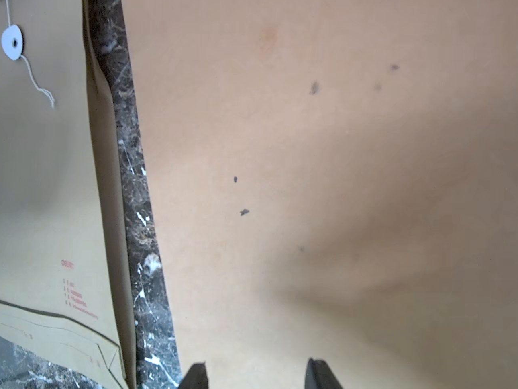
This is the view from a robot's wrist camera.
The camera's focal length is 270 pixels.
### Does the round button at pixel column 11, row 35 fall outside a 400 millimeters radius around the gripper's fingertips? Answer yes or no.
no

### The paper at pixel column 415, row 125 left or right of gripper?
right

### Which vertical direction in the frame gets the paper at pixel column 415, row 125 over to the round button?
up

